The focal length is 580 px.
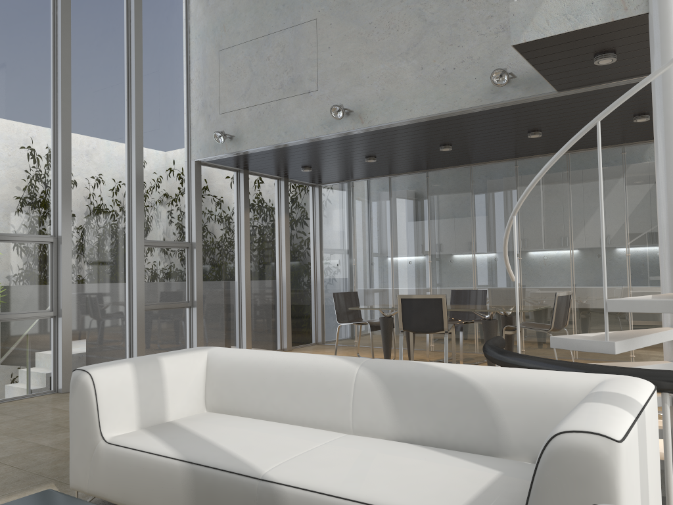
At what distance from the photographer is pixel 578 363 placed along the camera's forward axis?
2.78m

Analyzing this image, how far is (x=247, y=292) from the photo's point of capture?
831 cm

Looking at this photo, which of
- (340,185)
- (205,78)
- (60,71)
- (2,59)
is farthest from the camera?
(340,185)

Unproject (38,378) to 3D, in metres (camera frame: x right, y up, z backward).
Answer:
(-3.02, -1.27, -5.90)

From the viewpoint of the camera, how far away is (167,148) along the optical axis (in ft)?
24.2

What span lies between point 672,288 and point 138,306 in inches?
215

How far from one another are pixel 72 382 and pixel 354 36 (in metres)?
4.68

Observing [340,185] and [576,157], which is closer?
[576,157]

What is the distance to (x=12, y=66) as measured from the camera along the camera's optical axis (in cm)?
582

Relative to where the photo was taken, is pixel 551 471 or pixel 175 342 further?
pixel 175 342

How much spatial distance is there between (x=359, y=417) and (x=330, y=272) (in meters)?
6.94

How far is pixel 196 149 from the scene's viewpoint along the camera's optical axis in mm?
7587

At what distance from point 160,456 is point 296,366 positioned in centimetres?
82

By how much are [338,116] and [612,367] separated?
13.7 feet

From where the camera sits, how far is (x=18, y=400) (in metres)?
5.66

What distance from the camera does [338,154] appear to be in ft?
24.5

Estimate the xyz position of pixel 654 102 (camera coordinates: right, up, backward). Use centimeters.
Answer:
(191, 90, -351)

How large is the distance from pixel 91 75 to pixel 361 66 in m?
3.03

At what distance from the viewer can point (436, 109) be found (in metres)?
5.68

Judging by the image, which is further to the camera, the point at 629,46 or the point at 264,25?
the point at 264,25

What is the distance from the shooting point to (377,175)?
9118 millimetres

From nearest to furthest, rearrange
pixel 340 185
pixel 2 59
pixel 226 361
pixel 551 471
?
pixel 551 471, pixel 226 361, pixel 2 59, pixel 340 185

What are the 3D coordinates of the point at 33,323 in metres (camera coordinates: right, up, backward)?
(-3.06, -0.72, -5.88)
